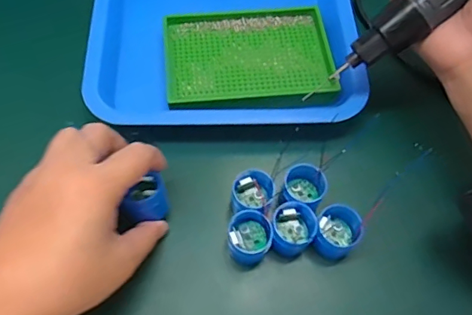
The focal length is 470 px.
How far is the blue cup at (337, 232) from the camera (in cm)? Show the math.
Edges: (337, 204), (337, 261)
Actual size ~ 3.9 cm
Apparent size = 261 - 204 = 57 px
Distance = focal length * actual size / apparent size = 470 * 3.9 / 57 = 32.2 cm
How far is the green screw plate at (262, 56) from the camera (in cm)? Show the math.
Edges: (165, 62), (331, 52)
Actual size ~ 14.0 cm
Apparent size = sqrt((331 - 165)**2 + (62 - 52)**2) = 166 px
Distance = focal length * actual size / apparent size = 470 * 14.0 / 166 = 39.6 cm
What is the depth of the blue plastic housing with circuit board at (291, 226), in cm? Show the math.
Edges: (293, 201), (293, 258)
Actual size ~ 3.9 cm
Apparent size = 258 - 201 = 57 px
Distance = focal length * actual size / apparent size = 470 * 3.9 / 57 = 32.2 cm
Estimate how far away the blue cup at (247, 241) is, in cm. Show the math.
Edges: (249, 209), (249, 267)
Actual size ~ 4.0 cm
Apparent size = 267 - 209 = 58 px
Distance = focal length * actual size / apparent size = 470 * 4.0 / 58 = 32.4 cm
